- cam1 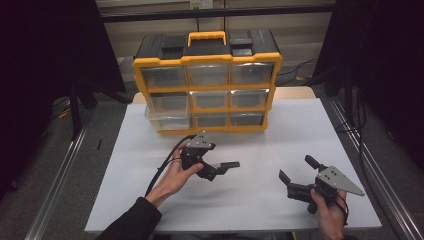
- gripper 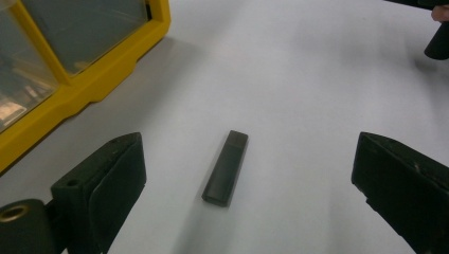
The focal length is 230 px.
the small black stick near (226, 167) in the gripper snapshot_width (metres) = 0.018
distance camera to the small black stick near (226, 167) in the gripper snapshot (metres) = 0.171
